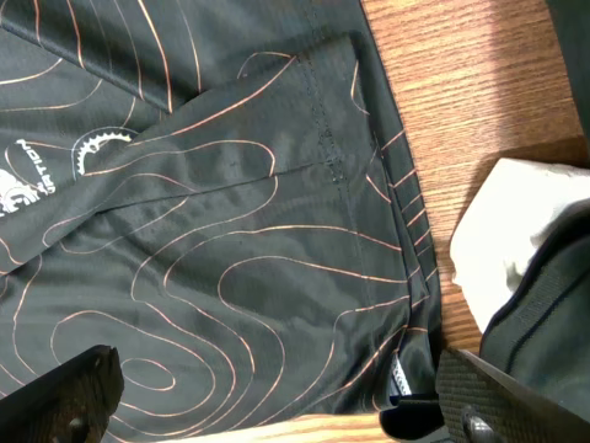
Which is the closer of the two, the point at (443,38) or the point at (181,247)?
point at (443,38)
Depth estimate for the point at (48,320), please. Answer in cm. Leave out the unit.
19.9
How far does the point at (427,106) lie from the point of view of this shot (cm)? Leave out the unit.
15.1
